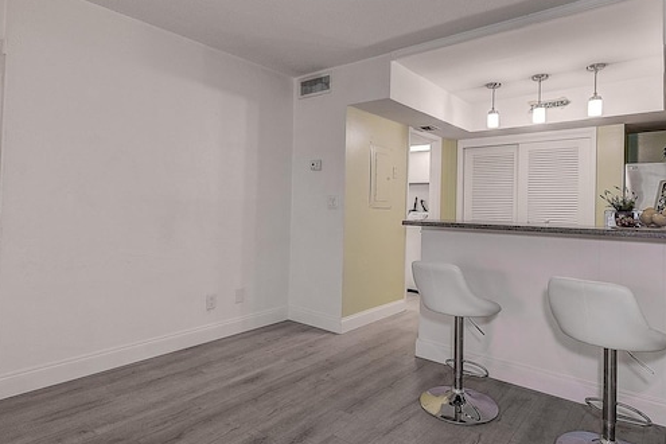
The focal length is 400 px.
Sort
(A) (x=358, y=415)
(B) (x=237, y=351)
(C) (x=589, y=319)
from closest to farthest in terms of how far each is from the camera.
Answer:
(C) (x=589, y=319), (A) (x=358, y=415), (B) (x=237, y=351)

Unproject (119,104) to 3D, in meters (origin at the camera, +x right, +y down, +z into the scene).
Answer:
(-1.59, -0.89, 3.15)

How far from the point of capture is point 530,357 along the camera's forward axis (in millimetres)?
2722

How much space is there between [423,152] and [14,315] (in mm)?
5065

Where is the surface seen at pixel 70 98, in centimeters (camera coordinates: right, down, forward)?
(-179, -86, 292)

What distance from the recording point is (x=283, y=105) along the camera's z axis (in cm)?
433

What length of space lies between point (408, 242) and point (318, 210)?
1.94 m

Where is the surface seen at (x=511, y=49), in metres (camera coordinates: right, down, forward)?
(1.52, -1.46, 3.23)

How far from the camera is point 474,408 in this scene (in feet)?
7.95

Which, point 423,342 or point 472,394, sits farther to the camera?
point 423,342

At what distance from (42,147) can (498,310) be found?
3118 mm

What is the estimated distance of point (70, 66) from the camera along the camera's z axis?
9.57 feet

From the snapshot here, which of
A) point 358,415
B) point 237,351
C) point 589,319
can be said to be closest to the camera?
point 589,319

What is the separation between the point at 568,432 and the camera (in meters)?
2.17

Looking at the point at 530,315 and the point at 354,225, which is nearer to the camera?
the point at 530,315

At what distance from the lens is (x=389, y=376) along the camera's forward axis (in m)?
3.00

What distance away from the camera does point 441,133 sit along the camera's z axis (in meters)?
5.11

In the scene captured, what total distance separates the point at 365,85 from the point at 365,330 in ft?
7.91

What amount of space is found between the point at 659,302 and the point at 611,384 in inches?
26.5

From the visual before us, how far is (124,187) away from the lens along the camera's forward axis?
3210 mm

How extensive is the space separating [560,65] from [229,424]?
390cm

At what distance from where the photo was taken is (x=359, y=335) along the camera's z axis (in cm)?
395

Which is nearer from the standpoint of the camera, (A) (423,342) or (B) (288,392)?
(B) (288,392)
